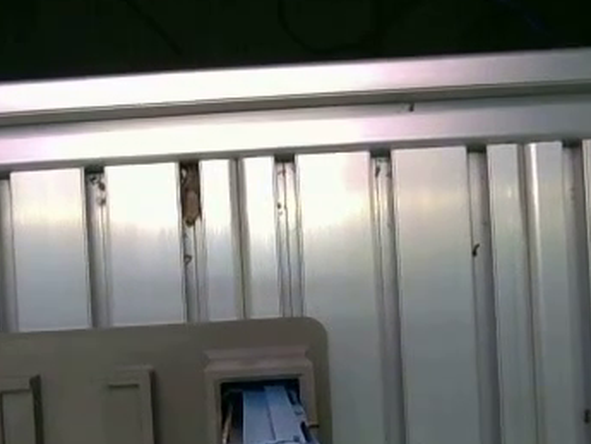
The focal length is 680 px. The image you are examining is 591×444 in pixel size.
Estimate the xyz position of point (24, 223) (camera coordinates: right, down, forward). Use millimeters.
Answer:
(-113, 1, 277)

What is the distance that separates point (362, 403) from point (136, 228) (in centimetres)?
11.8

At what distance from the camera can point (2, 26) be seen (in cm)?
111.2

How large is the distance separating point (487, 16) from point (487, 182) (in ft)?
3.076

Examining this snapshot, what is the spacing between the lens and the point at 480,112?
0.291 metres

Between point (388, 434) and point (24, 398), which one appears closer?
point (24, 398)

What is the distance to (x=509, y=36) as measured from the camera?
3.754 ft

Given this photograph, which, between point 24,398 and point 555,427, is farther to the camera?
point 555,427

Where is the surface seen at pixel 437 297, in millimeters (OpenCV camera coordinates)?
(58, 32, 285)

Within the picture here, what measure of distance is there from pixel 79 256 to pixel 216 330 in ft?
0.213

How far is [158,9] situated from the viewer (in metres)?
1.124

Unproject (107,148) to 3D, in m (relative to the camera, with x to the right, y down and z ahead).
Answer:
(-0.078, -0.030, 0.281)

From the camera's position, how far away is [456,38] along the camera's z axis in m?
1.140

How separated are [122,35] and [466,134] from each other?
0.939m

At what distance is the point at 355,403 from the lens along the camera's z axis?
0.278m

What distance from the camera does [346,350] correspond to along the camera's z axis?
280 mm

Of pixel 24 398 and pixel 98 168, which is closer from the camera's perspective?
pixel 24 398

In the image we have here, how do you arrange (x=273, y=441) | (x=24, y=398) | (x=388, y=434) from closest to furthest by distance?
(x=273, y=441), (x=24, y=398), (x=388, y=434)

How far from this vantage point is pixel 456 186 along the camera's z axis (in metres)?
0.289

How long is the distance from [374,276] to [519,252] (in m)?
0.061

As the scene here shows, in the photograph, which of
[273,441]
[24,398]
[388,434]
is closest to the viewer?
[273,441]

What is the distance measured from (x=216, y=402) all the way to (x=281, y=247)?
76 millimetres

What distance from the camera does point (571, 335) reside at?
0.287 m
